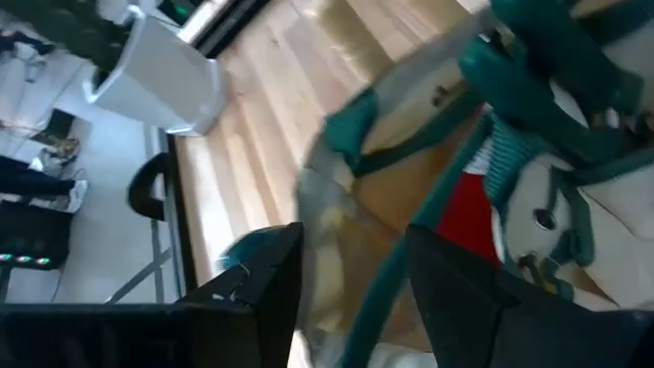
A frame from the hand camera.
- Where along the depth axis is point x=175, y=232, counting from the camera?
- 438 mm.
- From where the camera sits, does point x=66, y=96 lie nearer than point x=46, y=170?
- No.
- depth of point x=275, y=198
- 372 mm.
- From where this photo was taken, how far away is point x=416, y=233?
- 97 mm.
- Please give distance of point x=119, y=214 from point x=66, y=96.
- 2768 mm.
